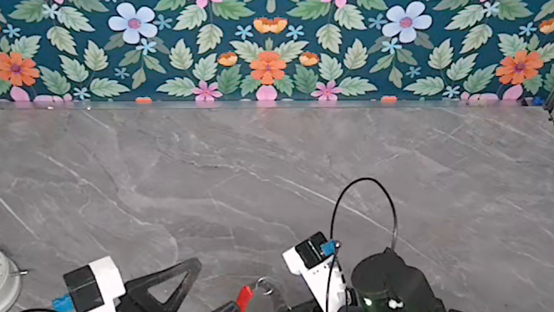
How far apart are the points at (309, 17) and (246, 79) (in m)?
0.180
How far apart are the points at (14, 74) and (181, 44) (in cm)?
34.3
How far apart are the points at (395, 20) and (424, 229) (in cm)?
38.3
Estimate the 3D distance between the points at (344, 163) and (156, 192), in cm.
35.3
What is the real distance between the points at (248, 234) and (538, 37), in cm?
66.1
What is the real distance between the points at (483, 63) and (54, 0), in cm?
82.0
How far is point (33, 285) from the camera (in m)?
0.982
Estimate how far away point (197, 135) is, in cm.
119.2
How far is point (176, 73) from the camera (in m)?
1.212
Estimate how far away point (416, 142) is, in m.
1.173
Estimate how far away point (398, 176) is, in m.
1.129
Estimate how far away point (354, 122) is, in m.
1.204
